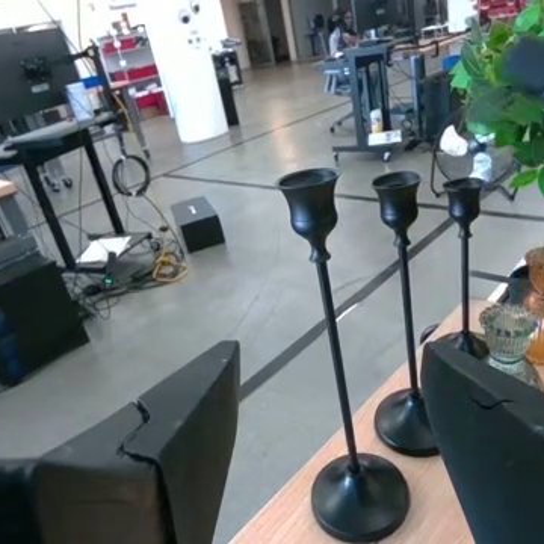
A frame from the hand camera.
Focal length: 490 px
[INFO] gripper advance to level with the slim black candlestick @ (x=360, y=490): 16.2 centimetres
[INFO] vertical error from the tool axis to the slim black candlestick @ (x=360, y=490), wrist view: 19.0 centimetres down
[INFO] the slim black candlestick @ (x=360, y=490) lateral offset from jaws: 3.7 centimetres right
